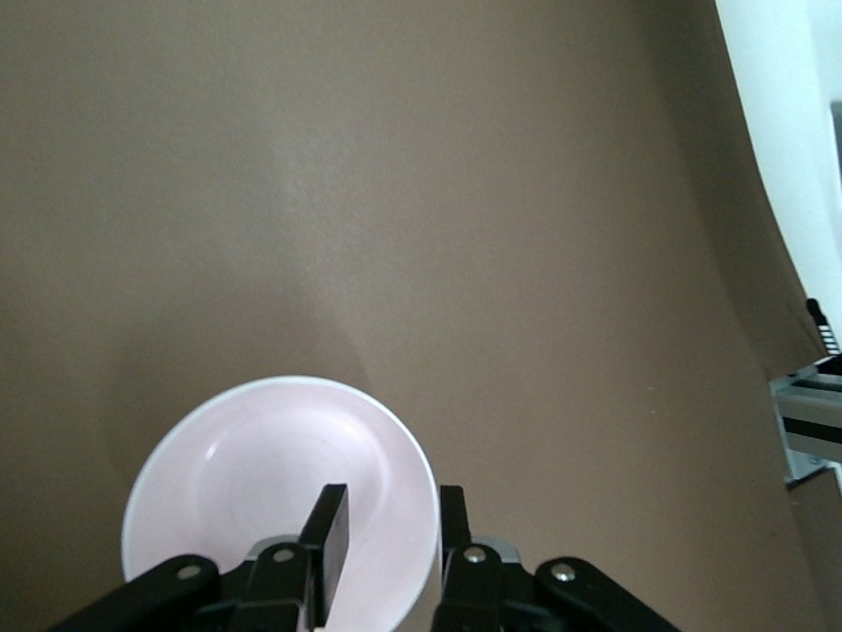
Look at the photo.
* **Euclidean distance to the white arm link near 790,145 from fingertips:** 14 in
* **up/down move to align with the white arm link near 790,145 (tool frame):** 6 in up
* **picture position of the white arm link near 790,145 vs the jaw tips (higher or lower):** higher
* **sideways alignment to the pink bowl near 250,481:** 3 in left
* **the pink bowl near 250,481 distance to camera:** 9 in
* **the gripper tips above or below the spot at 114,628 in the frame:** above
